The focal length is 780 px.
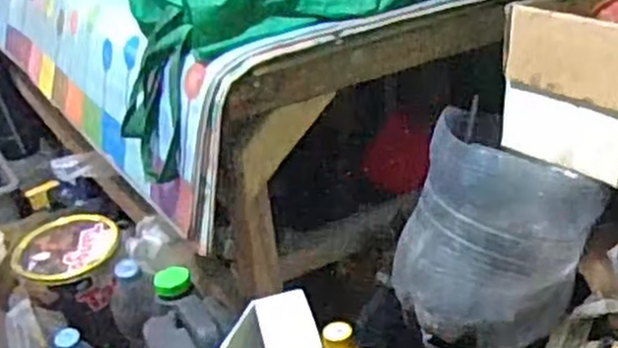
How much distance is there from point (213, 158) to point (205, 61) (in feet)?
0.390

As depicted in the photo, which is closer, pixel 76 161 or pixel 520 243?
pixel 520 243

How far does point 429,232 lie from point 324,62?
0.258 m

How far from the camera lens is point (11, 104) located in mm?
2155

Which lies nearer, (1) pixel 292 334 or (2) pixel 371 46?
(1) pixel 292 334

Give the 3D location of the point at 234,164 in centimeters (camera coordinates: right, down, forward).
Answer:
(-8.9, -1.2, 95.3)

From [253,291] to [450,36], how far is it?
43.6 centimetres

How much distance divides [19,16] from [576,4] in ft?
3.766

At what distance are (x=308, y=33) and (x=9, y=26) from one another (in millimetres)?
972

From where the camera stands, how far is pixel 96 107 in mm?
1244

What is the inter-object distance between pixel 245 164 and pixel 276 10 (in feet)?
0.650

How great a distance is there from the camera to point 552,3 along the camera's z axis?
40.35 inches

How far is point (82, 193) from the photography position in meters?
1.804

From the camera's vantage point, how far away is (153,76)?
3.343 feet

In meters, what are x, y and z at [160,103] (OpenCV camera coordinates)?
(-0.188, -0.090, 1.014)

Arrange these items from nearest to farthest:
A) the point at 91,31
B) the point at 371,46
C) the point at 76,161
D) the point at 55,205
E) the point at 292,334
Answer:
1. the point at 292,334
2. the point at 371,46
3. the point at 91,31
4. the point at 76,161
5. the point at 55,205

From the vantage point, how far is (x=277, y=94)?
93.6cm

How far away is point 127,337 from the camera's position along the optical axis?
110.6cm

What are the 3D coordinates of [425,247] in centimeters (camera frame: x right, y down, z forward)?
(15.2, 9.6, 100.4)

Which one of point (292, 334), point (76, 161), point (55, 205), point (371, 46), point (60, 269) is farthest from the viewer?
point (55, 205)

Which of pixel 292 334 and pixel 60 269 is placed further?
pixel 60 269

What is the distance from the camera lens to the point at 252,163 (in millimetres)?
965

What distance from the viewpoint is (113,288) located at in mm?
1126
